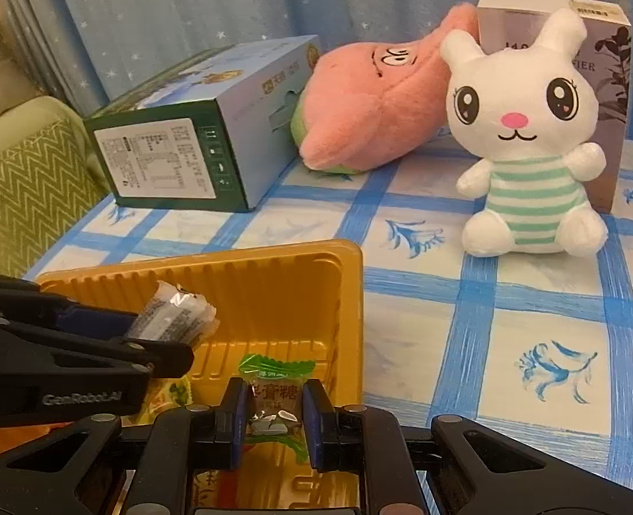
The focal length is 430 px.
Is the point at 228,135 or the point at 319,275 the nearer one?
the point at 319,275

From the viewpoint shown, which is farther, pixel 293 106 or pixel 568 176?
pixel 293 106

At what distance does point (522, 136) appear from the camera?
27.2 cm

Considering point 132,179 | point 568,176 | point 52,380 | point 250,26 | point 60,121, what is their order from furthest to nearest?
point 60,121 → point 250,26 → point 132,179 → point 568,176 → point 52,380

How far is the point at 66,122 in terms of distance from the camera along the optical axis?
1.03 metres

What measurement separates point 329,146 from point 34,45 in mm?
1281

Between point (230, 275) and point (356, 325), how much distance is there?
9.9 centimetres

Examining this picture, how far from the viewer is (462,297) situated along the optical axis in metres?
0.30

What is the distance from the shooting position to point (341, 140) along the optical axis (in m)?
0.37

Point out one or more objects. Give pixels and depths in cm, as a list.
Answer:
- blue-checked tablecloth [535,313]: 27.8 cm
- ribbed orange plastic tray [350,302]: 22.9 cm
- striped shirt [535,199]: 28.4 cm
- small green-wrapped candy [275,395]: 13.2 cm

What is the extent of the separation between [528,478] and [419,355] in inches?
8.49

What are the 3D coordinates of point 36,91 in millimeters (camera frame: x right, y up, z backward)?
(-886, 559, -1115)

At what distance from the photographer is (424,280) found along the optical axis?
324 mm

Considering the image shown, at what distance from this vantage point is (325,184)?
18.13 inches

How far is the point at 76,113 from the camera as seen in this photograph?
47.23 inches

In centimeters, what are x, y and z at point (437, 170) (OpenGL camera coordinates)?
(13.1, 9.4, -44.9)

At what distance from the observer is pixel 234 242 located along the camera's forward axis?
1.330ft

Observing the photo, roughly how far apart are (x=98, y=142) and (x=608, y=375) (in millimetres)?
541
